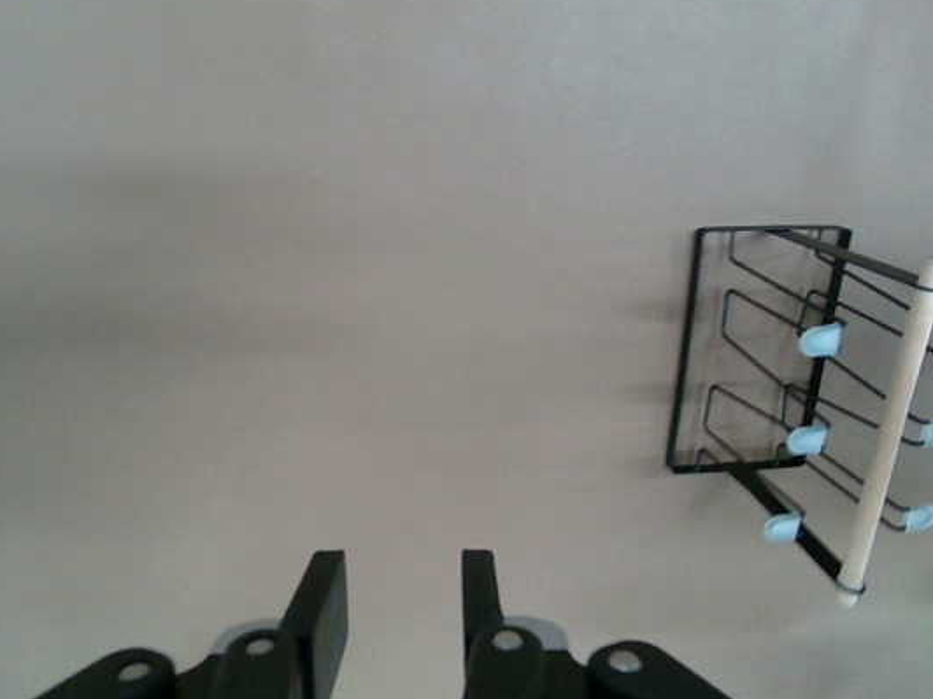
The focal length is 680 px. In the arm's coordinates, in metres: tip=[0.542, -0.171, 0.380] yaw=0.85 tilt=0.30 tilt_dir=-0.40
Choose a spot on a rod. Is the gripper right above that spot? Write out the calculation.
Rod: pixel (930, 281)
Spot straight below the gripper: (384, 232)
Error right in the picture ≈ 0.308 m
Error up in the picture ≈ 0.001 m
Picture right, in the arm's axes = (cos(yaw), sin(yaw)) = (cos(0.85), sin(0.85)) = (0.660, 0.751)
Picture up, in the arm's axes = (-sin(yaw), cos(yaw)) = (-0.751, 0.660)
Move = error right · picture right + error up · picture up = 0.308 · (0.660, 0.751) + 0.001 · (-0.751, 0.660) = (0.203, 0.232) m
Target = tip + move = (0.542, -0.171) + (0.203, 0.232) = (0.745, 0.061) m
Distance to move = √(0.203² + 0.232²) = 0.308 m
Lined up (within 0.02 m)? 0.308 ≥ 0.02, so no
